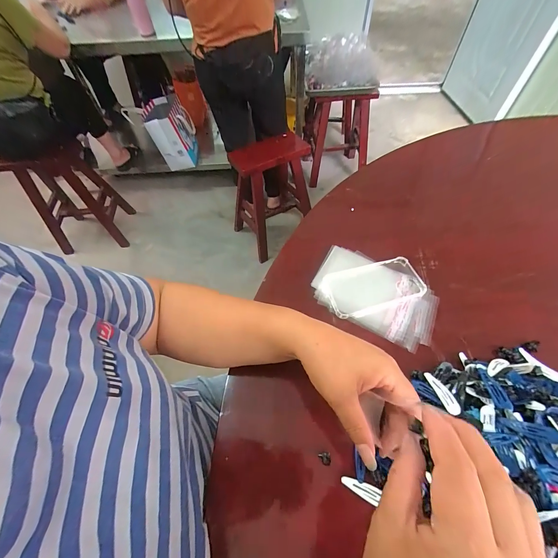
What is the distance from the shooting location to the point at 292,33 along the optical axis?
1.155 metres

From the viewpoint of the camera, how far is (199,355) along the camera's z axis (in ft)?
1.066

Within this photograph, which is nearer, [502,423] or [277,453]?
[502,423]

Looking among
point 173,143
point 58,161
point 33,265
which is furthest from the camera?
point 173,143

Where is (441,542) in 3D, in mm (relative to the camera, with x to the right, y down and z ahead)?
(73, 119, 123)

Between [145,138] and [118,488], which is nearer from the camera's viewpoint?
[118,488]

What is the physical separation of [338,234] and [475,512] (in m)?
0.440

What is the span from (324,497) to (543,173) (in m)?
0.656

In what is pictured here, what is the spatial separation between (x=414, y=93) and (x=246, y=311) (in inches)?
106.66

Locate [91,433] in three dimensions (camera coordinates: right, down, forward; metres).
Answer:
(-0.127, 0.105, 0.184)

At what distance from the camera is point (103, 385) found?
204 mm

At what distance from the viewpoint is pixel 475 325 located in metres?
0.352

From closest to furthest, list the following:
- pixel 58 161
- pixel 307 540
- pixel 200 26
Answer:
pixel 307 540
pixel 200 26
pixel 58 161

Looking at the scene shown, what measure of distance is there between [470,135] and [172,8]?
106.7 cm

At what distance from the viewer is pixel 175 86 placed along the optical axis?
1841 mm

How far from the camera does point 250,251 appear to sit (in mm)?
1634

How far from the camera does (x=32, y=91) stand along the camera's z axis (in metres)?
1.068

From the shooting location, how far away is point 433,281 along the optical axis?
15.47 inches

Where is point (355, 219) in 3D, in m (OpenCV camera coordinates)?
(0.142, -0.109, 0.502)

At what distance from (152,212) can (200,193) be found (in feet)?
1.132

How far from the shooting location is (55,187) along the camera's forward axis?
4.590 ft

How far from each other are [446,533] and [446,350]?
0.246 meters

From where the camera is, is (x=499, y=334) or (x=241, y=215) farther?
(x=241, y=215)
